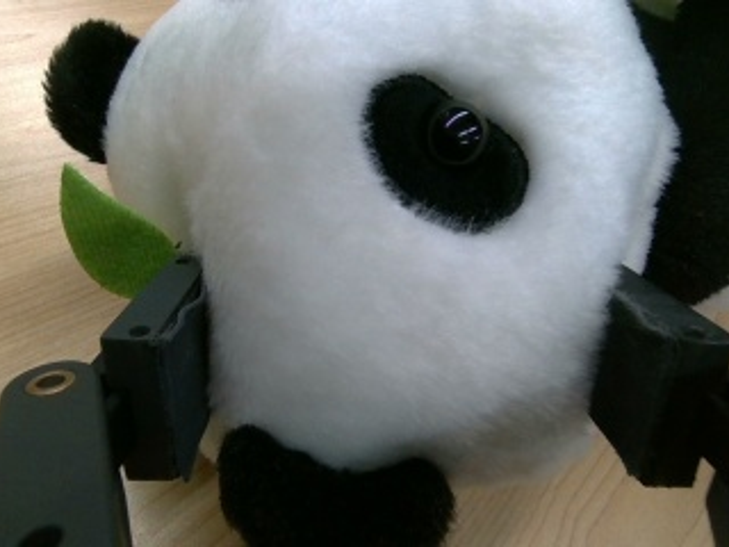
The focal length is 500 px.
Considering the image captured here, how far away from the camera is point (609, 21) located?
0.244 ft

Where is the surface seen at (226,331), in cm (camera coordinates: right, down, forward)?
(-2.2, 0.9, 7.9)

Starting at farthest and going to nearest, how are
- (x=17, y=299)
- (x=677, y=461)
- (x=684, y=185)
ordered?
(x=17, y=299)
(x=684, y=185)
(x=677, y=461)

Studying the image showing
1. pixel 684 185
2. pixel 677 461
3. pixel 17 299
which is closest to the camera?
pixel 677 461

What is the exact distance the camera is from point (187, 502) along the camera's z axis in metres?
0.117

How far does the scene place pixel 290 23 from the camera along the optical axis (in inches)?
2.76

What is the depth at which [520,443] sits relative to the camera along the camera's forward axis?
79mm

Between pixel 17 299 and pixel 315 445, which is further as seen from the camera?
pixel 17 299

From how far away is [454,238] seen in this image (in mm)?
71

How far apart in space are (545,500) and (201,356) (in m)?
0.114

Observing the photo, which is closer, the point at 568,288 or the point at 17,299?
the point at 568,288

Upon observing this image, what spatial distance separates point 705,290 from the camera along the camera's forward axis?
0.323 ft

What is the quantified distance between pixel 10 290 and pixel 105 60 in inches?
2.96

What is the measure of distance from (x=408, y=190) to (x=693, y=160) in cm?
5.7

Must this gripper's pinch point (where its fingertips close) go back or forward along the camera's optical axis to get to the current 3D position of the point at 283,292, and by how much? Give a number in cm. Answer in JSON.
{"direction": "back", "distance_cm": 3.9}

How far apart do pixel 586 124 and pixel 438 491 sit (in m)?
0.058

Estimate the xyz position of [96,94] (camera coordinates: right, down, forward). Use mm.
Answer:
(-57, -38, 102)

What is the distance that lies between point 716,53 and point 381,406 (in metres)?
0.085

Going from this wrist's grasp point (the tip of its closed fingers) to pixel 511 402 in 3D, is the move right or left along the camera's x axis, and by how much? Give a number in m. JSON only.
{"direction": "right", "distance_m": 0.018}

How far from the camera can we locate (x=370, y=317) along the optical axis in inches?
2.78

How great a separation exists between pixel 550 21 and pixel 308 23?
0.113 ft

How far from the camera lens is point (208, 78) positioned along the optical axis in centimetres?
7.9

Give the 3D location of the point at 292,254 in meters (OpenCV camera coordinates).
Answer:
(-0.011, -0.003, 0.072)

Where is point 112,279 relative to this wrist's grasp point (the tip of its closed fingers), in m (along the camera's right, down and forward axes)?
(-0.063, -0.001, 0.002)

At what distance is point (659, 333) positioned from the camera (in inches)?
2.48

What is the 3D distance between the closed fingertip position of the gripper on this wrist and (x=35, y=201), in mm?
121
